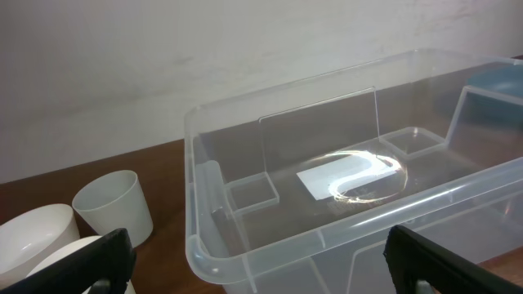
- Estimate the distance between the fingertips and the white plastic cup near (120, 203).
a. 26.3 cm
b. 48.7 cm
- a
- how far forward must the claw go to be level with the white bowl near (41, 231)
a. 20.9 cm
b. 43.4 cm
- a
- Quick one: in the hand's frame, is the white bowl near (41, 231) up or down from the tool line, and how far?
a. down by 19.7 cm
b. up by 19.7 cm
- a
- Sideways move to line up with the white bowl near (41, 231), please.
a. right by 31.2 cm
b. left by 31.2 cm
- b
